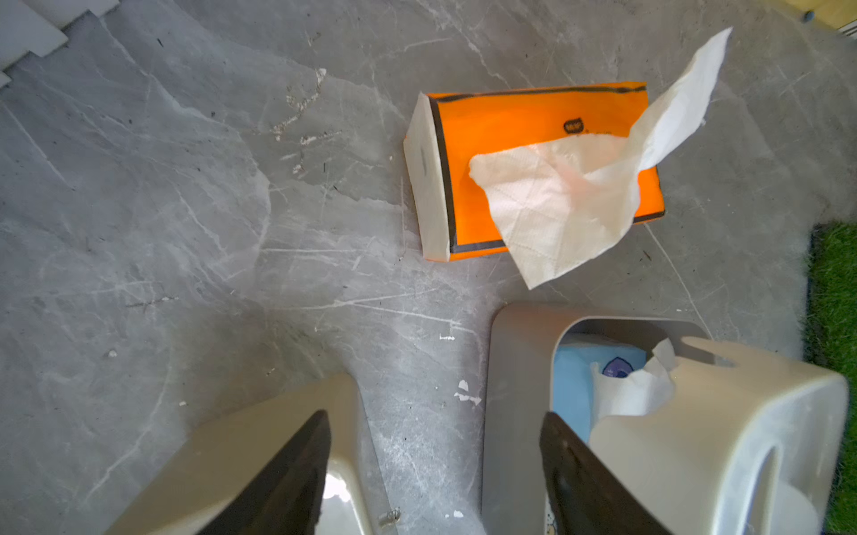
lateral correction for the blue pack located at [573, 384]	9.3 cm to the right
gripper advance to level with the blue pack located at [573, 384]	7.8 cm
